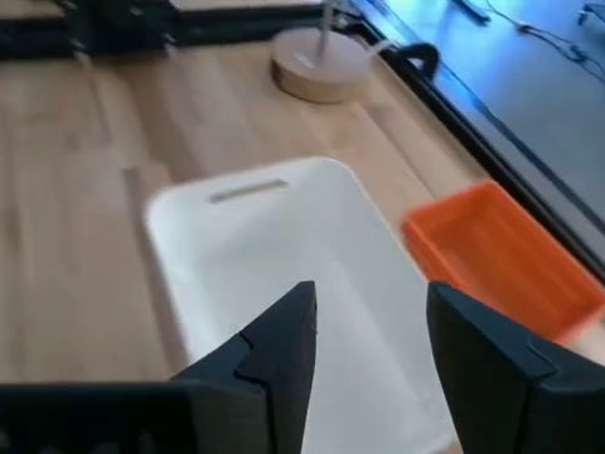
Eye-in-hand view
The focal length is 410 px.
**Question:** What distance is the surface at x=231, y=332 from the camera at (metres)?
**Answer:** Its depth is about 0.339m.

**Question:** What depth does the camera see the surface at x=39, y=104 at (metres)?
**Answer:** 0.493m.

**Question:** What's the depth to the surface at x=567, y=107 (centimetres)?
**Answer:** It's about 248.0cm away.

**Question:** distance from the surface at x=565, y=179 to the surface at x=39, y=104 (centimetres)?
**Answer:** Just about 226.8cm.

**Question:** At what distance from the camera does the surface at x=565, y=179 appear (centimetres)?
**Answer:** Approximately 201.9cm.

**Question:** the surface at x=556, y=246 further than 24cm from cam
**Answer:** yep

